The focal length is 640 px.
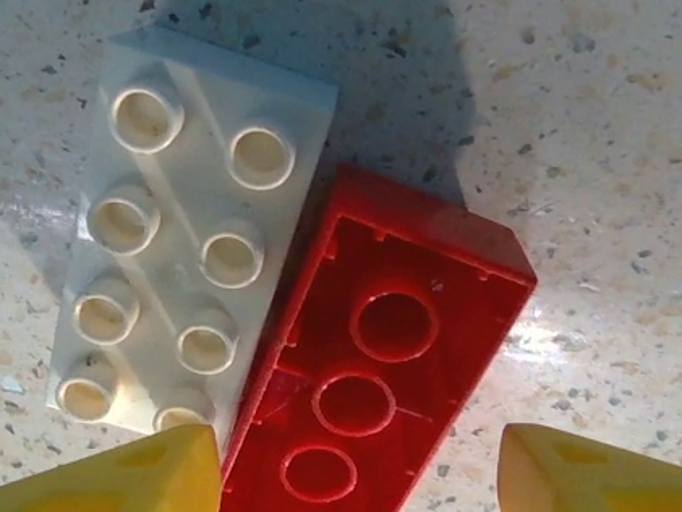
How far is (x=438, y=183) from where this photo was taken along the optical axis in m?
0.108

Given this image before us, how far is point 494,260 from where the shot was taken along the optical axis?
0.293 feet

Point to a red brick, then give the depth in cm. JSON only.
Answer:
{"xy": [371, 378], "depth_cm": 10.0}

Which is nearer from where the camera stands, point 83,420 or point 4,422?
point 83,420

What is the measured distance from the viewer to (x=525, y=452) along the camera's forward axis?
0.081 metres

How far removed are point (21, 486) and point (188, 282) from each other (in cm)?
3.5

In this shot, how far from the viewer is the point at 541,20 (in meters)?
0.096

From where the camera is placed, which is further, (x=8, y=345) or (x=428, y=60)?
(x=8, y=345)

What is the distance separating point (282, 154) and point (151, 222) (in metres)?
0.021

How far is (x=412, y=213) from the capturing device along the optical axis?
9.5 centimetres

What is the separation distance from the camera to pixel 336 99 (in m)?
0.094

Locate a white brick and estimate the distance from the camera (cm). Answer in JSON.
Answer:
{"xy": [188, 264], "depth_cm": 9.5}

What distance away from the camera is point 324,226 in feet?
0.287

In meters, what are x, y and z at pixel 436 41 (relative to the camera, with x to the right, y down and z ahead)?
(0.015, -0.034, 0.098)

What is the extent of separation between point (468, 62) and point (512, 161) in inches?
0.73

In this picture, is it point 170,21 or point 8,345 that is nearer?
point 170,21

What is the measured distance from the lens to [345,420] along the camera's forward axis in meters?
0.105

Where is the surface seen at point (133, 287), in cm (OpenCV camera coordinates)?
(-3.2, 0.5, 9.7)

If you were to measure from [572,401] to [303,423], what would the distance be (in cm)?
5.6
